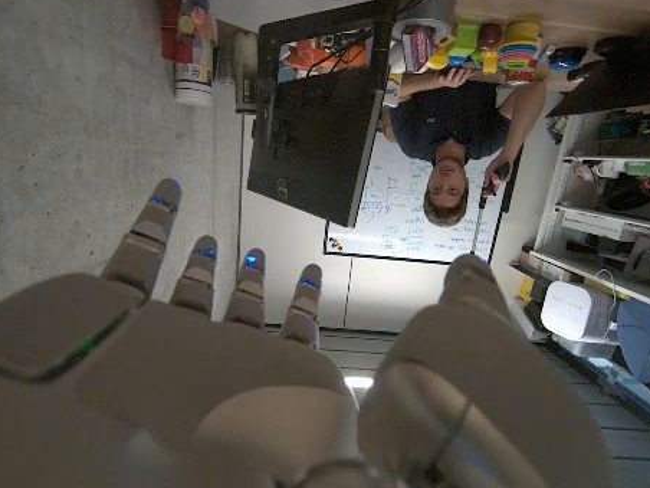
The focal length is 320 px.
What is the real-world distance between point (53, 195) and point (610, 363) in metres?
3.03

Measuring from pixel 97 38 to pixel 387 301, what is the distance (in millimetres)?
2308

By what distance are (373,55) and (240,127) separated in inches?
68.01

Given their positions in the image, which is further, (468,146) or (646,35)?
(468,146)

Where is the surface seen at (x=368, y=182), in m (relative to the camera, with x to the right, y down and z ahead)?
(0.273, -0.365, 2.060)

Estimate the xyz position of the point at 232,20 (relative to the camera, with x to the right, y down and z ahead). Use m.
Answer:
(-0.268, -0.588, 0.902)

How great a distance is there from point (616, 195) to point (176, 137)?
2.48 metres

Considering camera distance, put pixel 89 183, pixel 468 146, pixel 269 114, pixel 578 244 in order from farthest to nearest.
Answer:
1. pixel 578 244
2. pixel 468 146
3. pixel 269 114
4. pixel 89 183

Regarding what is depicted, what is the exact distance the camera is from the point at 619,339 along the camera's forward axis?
5.749ft

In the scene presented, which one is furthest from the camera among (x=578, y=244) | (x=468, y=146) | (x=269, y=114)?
(x=578, y=244)

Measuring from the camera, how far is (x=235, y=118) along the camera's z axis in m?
2.01

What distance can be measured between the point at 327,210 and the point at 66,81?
1.917 feet

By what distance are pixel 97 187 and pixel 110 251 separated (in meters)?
0.13

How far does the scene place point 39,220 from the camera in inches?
18.18

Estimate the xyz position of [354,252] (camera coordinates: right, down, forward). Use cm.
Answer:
(19.2, 5.5, 217.3)

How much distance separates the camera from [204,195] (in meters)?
1.37

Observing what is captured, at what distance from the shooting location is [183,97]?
94.6 cm

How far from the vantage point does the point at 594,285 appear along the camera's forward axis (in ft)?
6.28

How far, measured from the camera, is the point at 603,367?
2.28 metres

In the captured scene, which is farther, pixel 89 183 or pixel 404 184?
pixel 404 184

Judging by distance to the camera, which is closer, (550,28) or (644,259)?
(550,28)

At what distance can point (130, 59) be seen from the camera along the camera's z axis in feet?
2.28

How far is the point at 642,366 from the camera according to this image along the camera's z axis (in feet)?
5.37
